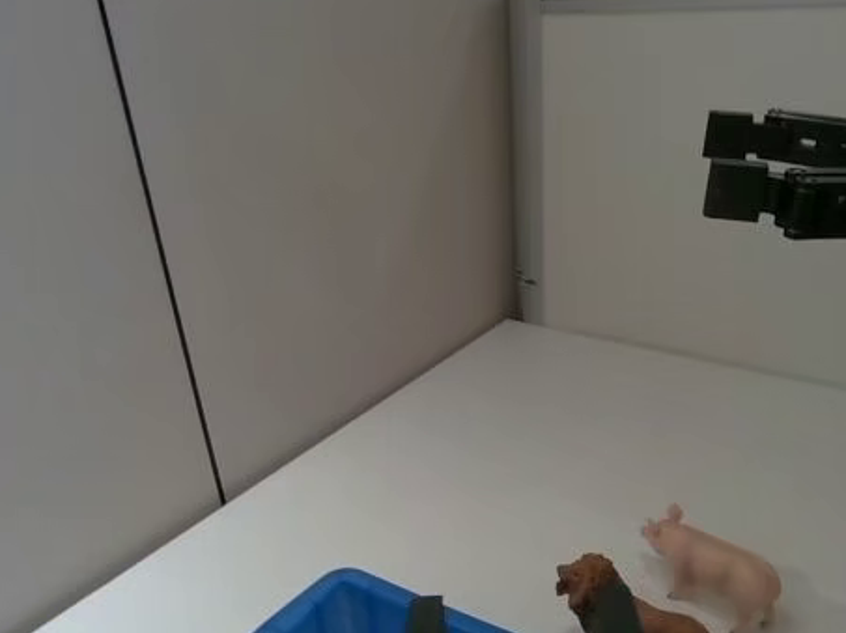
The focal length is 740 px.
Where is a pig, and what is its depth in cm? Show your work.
Location: (712, 564)
Edges: (641, 529), (773, 613)
Span in pixels = sqrt((773 - 641)^2 + (613 - 529)^2) = 156 px
True span ≈ 9.0 cm
Depth = focal length * true span / span in pixels = 740 * 9.0 / 156 = 42.7 cm
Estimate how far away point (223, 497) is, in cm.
55.3
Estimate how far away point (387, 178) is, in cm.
63.0
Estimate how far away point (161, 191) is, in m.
0.457
